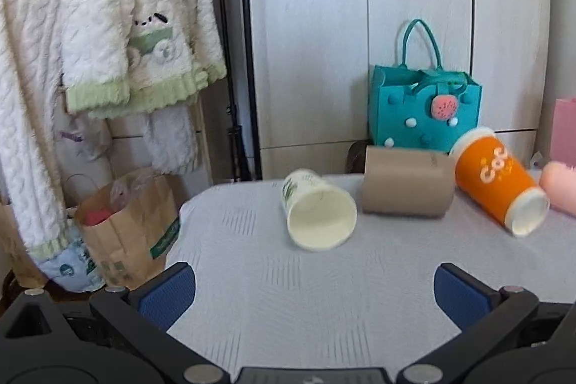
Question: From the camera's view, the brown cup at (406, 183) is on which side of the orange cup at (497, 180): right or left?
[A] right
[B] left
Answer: B

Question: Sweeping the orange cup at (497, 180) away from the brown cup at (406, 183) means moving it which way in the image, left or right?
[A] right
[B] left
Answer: A

